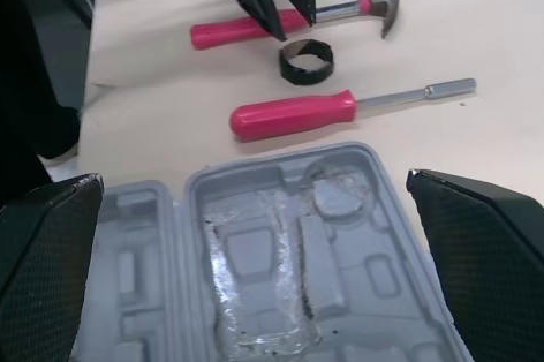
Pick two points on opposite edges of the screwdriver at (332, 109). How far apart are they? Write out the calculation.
Actual size: about 17.9 cm
Edges: (231, 125), (475, 88)
Size in the image = sqrt((475 - 231)^2 + (125 - 88)^2) = 247 px
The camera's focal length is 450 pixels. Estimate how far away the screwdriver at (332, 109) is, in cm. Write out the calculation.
Distance from the camera = focal length * actual size / size in the image = 450 * 17.9 / 247 = 32.6 cm
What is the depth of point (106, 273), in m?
0.266
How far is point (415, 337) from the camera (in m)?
0.217
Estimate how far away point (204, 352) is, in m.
0.225
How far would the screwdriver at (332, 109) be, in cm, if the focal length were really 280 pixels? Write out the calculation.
Distance from the camera = focal length * actual size / size in the image = 280 * 17.9 / 247 = 20.3 cm
